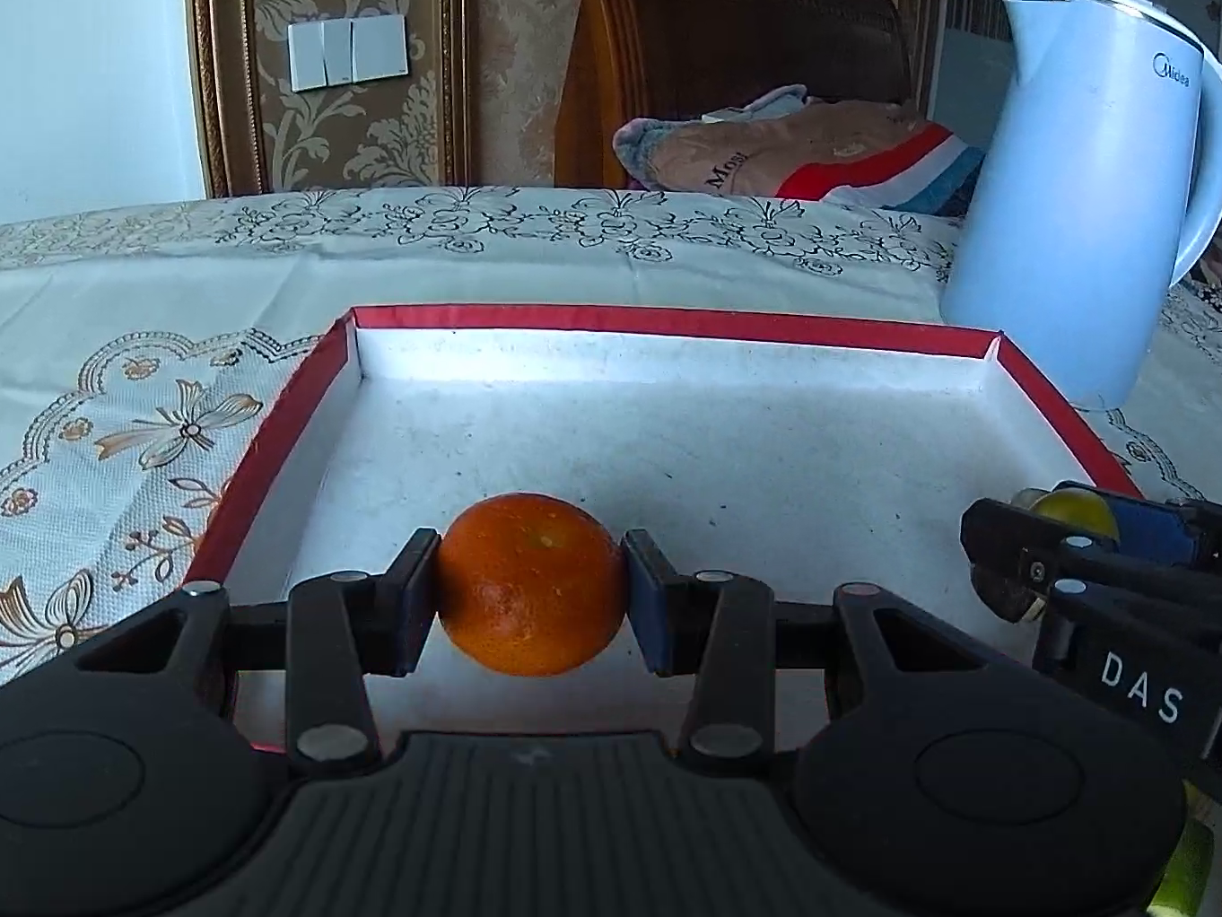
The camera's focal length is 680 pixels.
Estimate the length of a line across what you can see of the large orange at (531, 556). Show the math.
Real span ≈ 3.8 cm
Endpoints: (531, 493), (531, 675)
Span in pixels = 675 - 493 = 182 px
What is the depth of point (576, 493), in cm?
23.5
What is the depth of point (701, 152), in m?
0.977
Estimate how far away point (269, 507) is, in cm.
20.1
